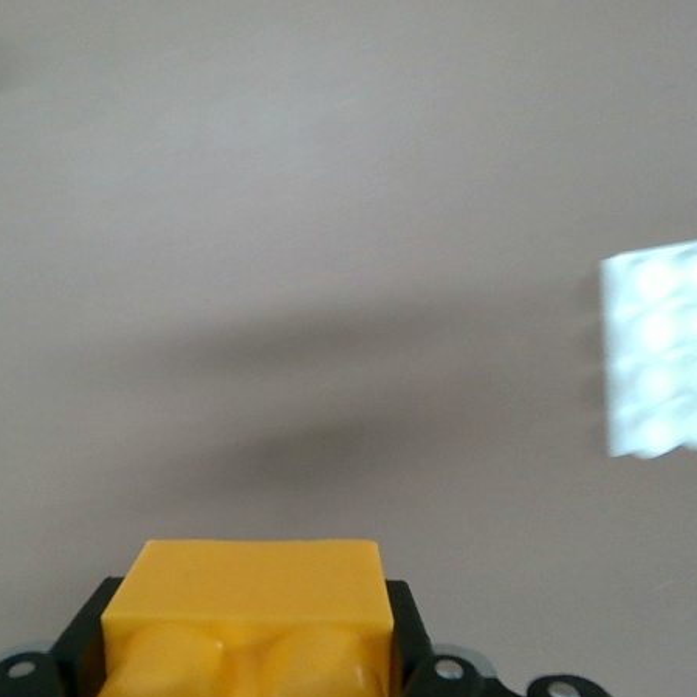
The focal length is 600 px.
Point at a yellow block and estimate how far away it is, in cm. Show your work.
Position in the image: (242, 642)
Opposite edges: (106, 642), (389, 642)
Span in the image = 389 - 106 = 283 px
True span: about 5.9 cm
Depth = focal length * true span / span in the image = 600 * 5.9 / 283 = 12.5 cm
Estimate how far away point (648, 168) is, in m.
0.336
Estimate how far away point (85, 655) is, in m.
0.124
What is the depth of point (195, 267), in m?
0.346
